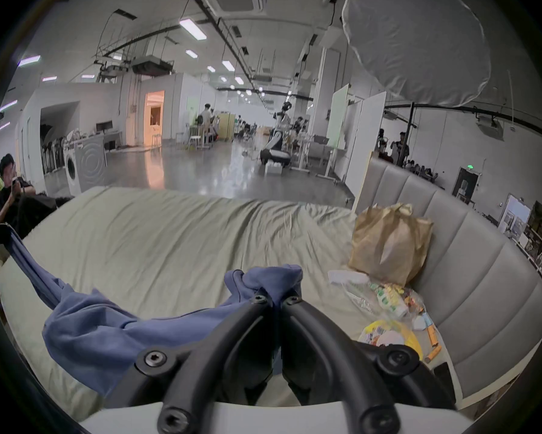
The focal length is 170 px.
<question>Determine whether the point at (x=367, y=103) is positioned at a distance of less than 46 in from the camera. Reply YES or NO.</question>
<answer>NO.</answer>
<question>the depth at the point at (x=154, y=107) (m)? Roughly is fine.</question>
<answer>4.90 m.</answer>
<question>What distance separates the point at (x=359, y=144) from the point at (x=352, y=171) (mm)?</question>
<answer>514 mm.</answer>
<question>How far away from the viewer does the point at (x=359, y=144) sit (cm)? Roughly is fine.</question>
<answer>258 cm.</answer>
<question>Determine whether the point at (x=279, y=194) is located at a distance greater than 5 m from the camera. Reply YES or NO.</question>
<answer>NO.</answer>
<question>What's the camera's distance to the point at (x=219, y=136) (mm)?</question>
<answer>6150 mm.</answer>
